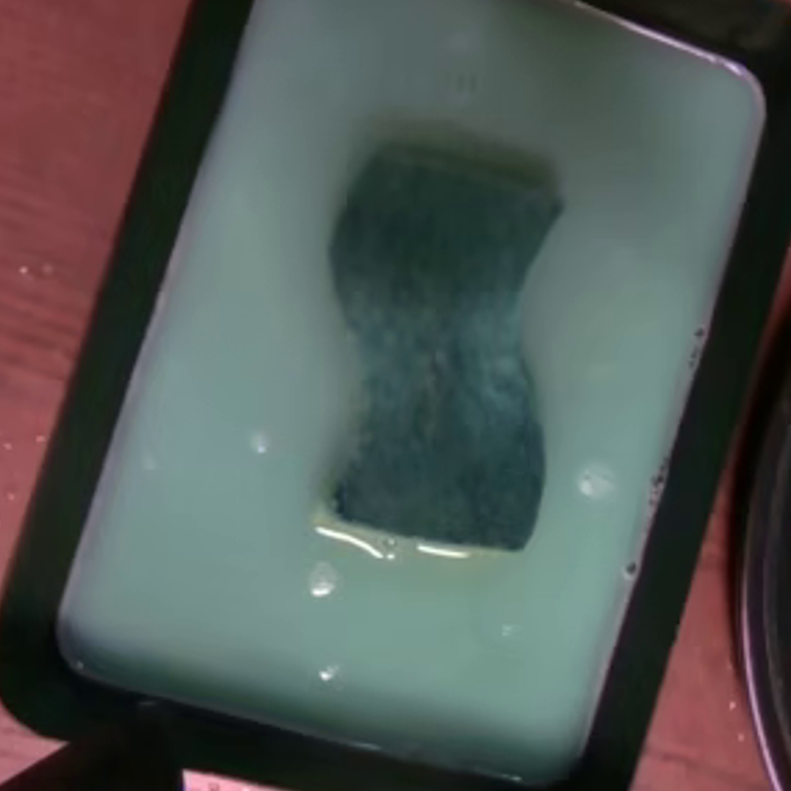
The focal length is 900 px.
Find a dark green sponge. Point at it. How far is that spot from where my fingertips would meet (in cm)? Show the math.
Where the fingertips would meet: pixel (523, 754), depth ≈ 9.5 cm
Dark green sponge: pixel (445, 353), depth ≈ 28.3 cm
Ahead = object depth - fingertip depth = 28.3 - 9.5 = 18.8 cm
Right of the fingertips ≈ -2.6 cm
Down from the fingertips ≈ -5.9 cm
Total distance = sqrt(ahead^2 + right^2 + down^2) = sqrt(18.8^2 + (-2.6)^2 + (-5.9)^2) = 19.9 cm
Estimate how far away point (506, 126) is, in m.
0.297
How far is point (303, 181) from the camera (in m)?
0.285
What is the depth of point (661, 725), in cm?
31.4
